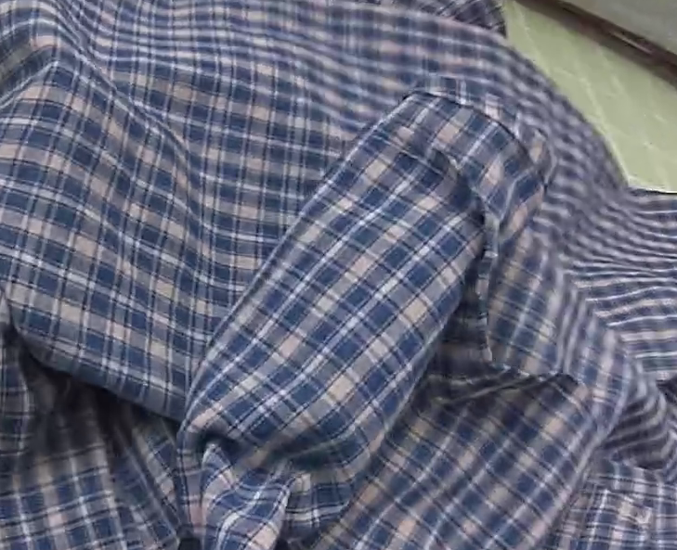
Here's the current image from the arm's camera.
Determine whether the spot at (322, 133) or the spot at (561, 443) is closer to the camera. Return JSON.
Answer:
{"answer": "spot at (561, 443)"}
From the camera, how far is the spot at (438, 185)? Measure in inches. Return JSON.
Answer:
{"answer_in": 7.3}
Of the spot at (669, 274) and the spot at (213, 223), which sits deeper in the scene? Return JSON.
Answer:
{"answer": "spot at (669, 274)"}
